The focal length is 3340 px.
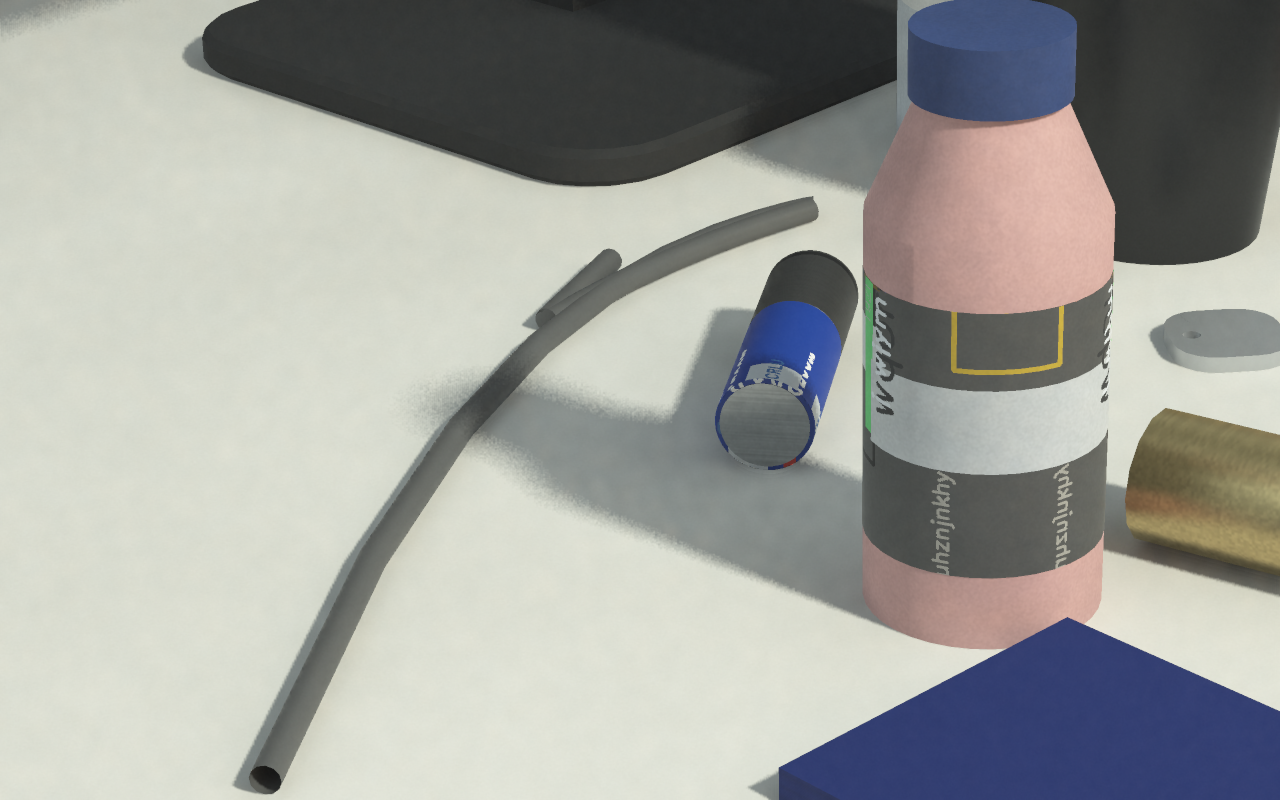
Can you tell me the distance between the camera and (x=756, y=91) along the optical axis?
0.875m

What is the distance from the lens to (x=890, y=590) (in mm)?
629

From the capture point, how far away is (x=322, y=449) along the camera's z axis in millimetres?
709

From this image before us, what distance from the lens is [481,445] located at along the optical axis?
0.709 m

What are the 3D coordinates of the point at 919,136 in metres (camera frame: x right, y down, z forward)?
(0.050, -0.047, 0.596)

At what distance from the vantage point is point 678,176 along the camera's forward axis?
0.848m

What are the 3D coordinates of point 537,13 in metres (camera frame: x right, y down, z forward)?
(-0.029, -0.108, 0.938)

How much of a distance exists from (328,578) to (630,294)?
150 millimetres

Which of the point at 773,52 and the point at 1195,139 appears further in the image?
the point at 773,52

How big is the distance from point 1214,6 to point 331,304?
21.4 centimetres

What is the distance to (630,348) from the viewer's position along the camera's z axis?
752 mm

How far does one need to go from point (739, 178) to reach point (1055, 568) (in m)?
0.248

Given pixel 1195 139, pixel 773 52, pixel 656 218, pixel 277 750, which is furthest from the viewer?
pixel 773 52

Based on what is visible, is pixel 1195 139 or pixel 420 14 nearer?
pixel 1195 139

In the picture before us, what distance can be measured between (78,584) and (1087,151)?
0.703 ft

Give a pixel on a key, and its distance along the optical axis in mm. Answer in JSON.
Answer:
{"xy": [1223, 340], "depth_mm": 739}

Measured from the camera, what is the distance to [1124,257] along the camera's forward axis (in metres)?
0.789

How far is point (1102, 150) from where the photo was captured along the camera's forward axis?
2.549 feet
